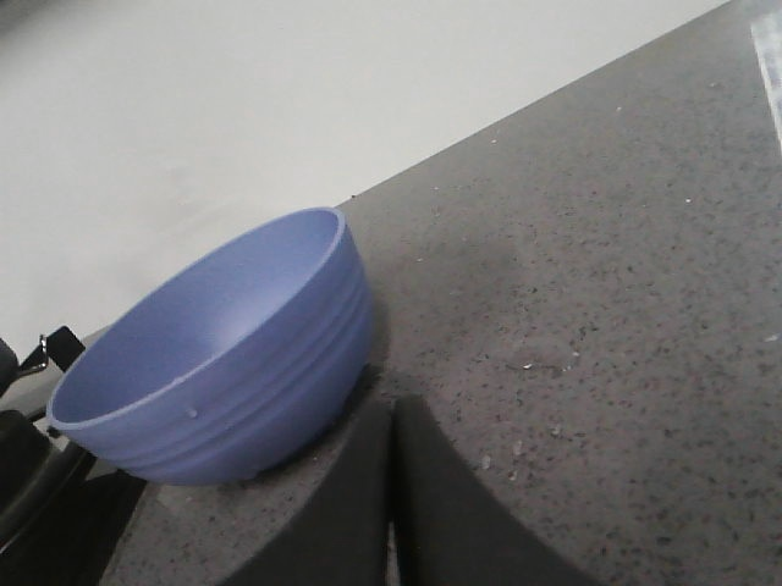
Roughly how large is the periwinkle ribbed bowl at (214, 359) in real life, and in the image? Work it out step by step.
Real size: about 12.1 cm
Opposite edges: (101, 458), (365, 273)
Size in pixels = sqrt((365 - 101)^2 + (458 - 273)^2) = 322 px
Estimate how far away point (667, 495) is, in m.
0.161
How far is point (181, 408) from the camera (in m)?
0.200
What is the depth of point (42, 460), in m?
0.363
